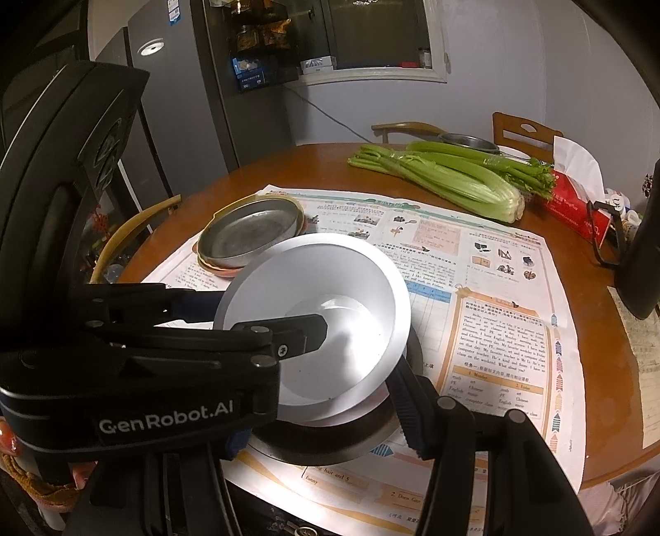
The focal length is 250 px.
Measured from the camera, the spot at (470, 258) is 0.276m away.
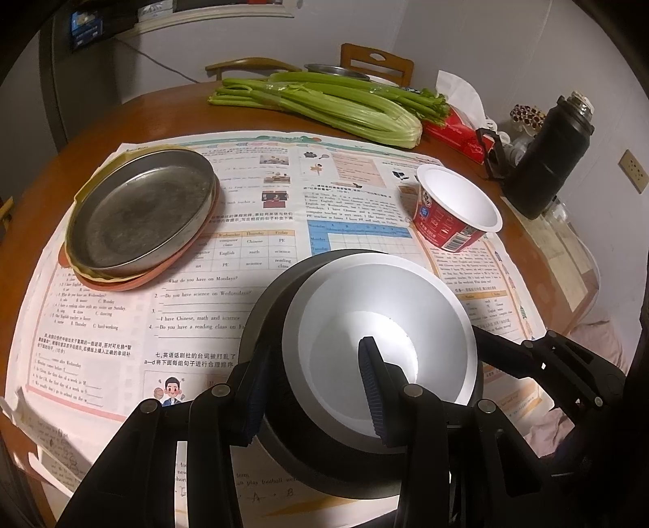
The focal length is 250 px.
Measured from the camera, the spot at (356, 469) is 0.088m away.
